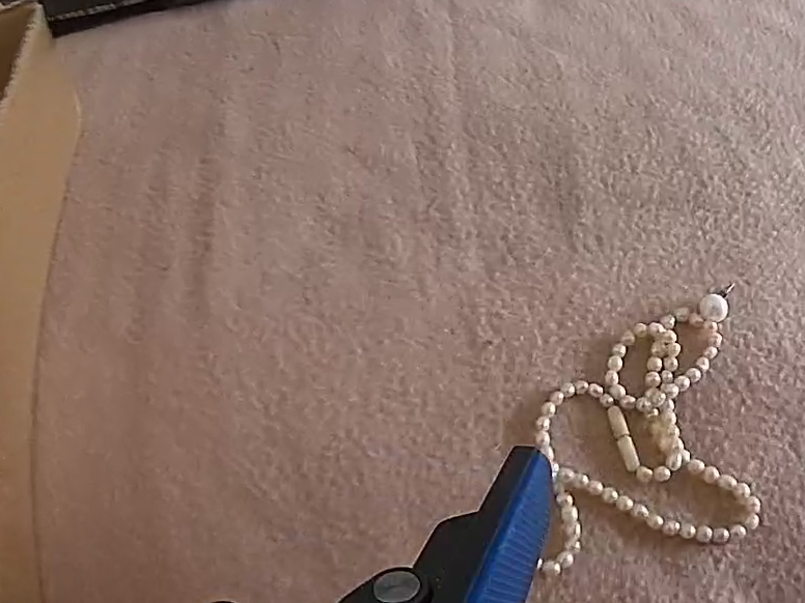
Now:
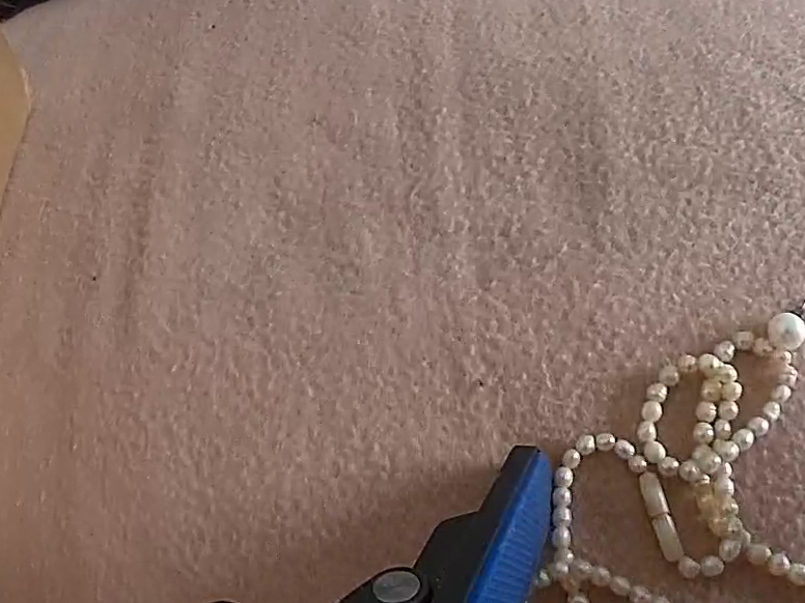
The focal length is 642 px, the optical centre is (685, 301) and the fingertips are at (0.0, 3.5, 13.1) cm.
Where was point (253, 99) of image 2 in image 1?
[295, 131]
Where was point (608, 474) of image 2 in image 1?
[585, 408]
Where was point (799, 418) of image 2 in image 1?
[724, 370]
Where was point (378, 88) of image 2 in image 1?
[398, 126]
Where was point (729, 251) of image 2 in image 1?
[671, 252]
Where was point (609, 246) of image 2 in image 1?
[581, 248]
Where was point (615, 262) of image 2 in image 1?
[586, 260]
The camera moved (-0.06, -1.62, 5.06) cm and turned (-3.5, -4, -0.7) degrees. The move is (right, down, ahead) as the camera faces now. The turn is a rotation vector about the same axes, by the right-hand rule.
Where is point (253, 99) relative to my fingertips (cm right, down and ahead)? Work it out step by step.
Same point in image 1: (295, 131)
Lens distortion: too large to triangulate
Estimated depth ~ 14.8 cm
Right of the camera ~ -12.5 cm
Down from the camera ~ -5.8 cm
Offset = (right, down, depth) - fingertips = (-12.5, -5.8, 14.8) - (0.0, 3.5, 13.1) = (-12.5, -9.3, 1.7) cm
Between the fingers? no
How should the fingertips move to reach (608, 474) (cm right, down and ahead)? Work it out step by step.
Same point in image 1: (585, 408)
Lens distortion: small
Corrected for the turn = (585, 408) rotated by (3.5, 4, 0.7) degrees = (630, 366)
Shift in y = 366 - 474 = -108 px
Pixels from centre = 366 - 301 = 65 px
Depth = (focal length * move down - pixels from centre * move ahead) / shift = (642 * (-1.62) - 65 * 5.06) / (-108) = (-1040.04 - 328.9) / (-108) = -1368.94 / (-108) = 12.7 cm
Right of the camera ~ -1.6 cm
Down from the camera ~ 3.6 cm
Offset = (right, down, depth) - fingertips = (-1.6, 3.6, 12.7) - (0.0, 3.5, 13.1) = (-1.6, 0.1, -0.4) cm
Between the fingers? yes
